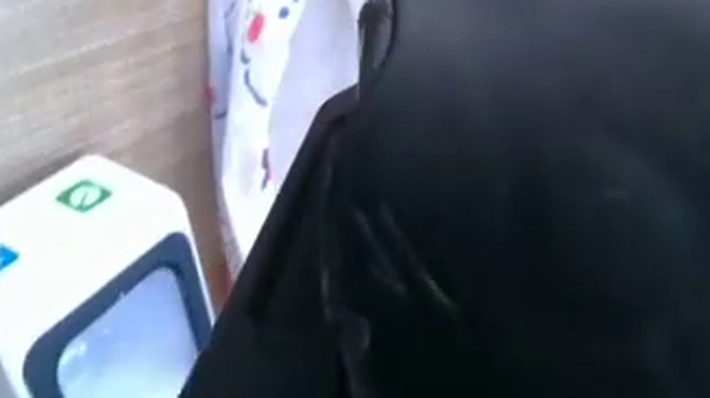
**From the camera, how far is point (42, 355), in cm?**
25.2 centimetres

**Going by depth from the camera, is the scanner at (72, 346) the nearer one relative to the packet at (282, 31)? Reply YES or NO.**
YES

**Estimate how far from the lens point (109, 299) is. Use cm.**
27.0 centimetres

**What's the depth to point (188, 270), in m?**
0.310 metres

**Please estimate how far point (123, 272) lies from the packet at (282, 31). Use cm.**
13.1 centimetres

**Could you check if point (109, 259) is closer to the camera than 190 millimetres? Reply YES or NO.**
NO

